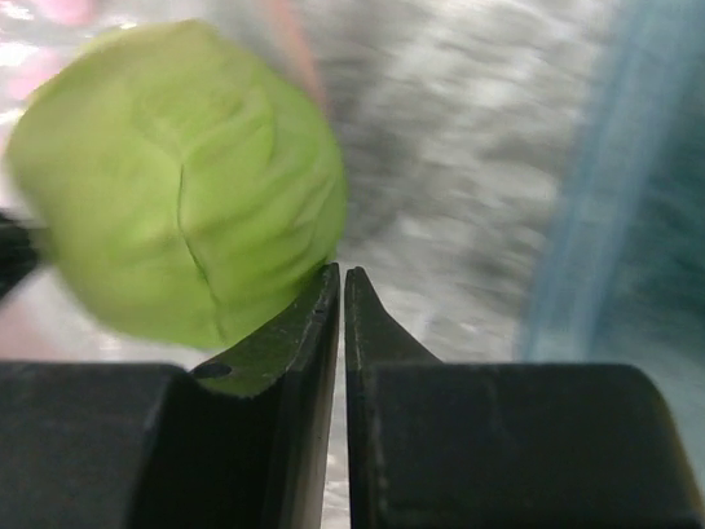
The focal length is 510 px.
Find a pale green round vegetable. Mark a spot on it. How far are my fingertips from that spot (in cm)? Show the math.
Where the fingertips would meet: pixel (340, 279), depth ~ 14.9 cm
Pale green round vegetable: pixel (181, 173), depth ~ 11.1 cm
Forward = object depth - fingertip depth = 11.1 - 14.9 = -3.8 cm
Right of the fingertips ~ -3.4 cm
Down from the fingertips ~ -2.8 cm
Distance = sqrt(forward**2 + right**2 + down**2) = sqrt((-3.8)**2 + (-3.4)**2 + (-2.8)**2) = 5.8 cm
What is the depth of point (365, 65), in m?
0.178
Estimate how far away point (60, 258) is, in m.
0.120
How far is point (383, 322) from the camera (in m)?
0.099
